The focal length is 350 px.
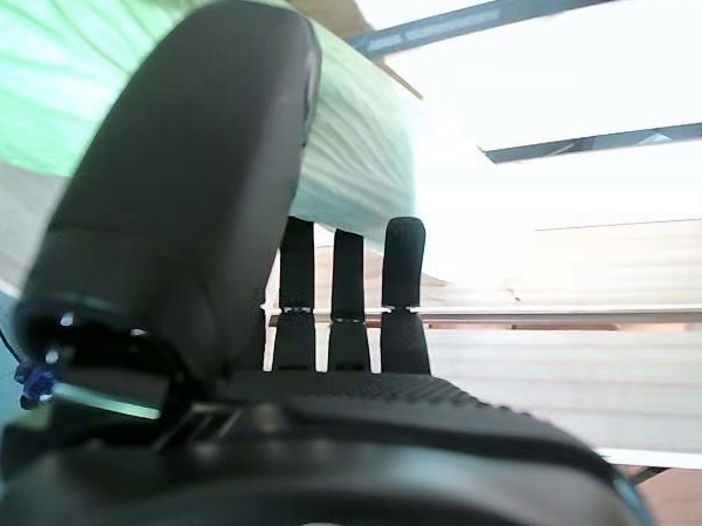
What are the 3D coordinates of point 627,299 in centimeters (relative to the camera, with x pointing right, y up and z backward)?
(15.4, -2.1, -21.5)

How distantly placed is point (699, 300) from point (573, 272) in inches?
2.28

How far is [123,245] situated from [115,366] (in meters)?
0.018

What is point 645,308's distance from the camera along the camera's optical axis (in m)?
0.210

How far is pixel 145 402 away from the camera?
4.8cm

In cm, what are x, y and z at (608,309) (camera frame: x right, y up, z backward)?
(14.3, -2.6, -21.4)

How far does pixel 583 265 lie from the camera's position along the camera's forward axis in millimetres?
234

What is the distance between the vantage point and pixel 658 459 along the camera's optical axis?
170 mm

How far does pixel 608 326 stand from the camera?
0.209 meters

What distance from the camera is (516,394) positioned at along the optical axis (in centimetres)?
19.9

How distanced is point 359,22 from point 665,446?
240 mm

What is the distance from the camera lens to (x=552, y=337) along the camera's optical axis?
21.2cm

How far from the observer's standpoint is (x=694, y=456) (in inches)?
6.59

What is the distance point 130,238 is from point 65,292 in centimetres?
1.1

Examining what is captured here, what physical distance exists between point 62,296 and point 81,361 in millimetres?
11

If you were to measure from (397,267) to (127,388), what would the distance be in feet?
0.329

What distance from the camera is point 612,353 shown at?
7.89 inches

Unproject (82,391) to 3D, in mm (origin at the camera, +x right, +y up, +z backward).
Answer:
(-38, -19, -47)
